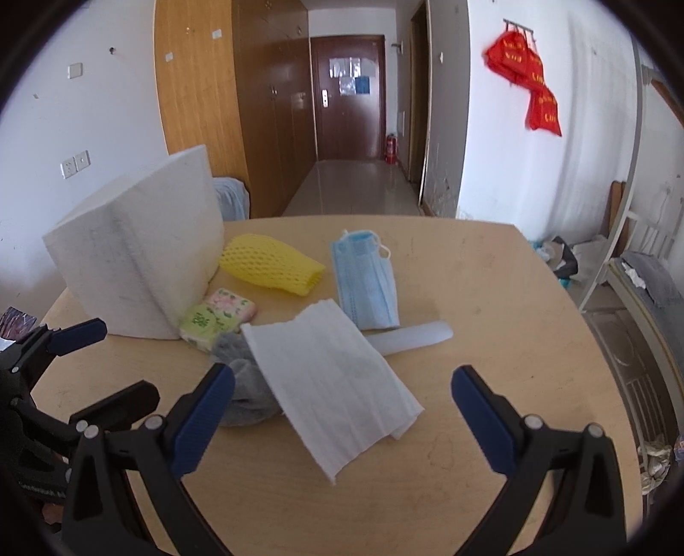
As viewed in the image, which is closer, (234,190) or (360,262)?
(360,262)

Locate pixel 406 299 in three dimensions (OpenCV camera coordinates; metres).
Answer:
(0.066, 0.009, 0.267)

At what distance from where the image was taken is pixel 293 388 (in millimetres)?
156

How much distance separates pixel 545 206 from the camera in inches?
49.79

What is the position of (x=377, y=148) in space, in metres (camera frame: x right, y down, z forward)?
(0.512, -2.099, 3.433)

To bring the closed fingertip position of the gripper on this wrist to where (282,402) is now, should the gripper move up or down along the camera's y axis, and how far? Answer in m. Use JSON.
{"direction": "down", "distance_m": 0.030}

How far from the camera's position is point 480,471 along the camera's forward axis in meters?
0.132

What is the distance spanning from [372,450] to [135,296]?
0.239 metres

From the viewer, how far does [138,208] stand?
0.521 feet

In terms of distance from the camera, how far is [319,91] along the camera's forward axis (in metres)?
2.879

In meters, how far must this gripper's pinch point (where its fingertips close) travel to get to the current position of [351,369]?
0.048

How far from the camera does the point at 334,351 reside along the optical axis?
180 mm

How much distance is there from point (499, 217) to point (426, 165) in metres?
0.841

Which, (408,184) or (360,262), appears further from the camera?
(408,184)

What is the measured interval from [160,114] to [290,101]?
136.0 centimetres

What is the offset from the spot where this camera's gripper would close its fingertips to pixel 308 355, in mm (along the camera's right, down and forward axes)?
(-25, 8, 47)

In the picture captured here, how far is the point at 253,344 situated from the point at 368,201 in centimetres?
233.1

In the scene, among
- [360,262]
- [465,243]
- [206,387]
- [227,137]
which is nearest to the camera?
[206,387]

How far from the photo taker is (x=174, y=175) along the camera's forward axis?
20.3 cm

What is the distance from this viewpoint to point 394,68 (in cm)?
257.1

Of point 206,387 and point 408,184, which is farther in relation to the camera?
point 408,184

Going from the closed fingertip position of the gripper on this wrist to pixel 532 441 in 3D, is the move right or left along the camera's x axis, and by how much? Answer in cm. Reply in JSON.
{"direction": "right", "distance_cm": 5.5}

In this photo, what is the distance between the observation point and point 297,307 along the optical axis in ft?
0.867

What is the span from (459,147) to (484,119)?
24.2cm

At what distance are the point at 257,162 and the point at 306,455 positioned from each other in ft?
5.804

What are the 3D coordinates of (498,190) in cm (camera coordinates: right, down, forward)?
(91.9, -59.2, 126.7)

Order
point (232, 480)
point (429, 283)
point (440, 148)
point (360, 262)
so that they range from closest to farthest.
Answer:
1. point (232, 480)
2. point (360, 262)
3. point (429, 283)
4. point (440, 148)
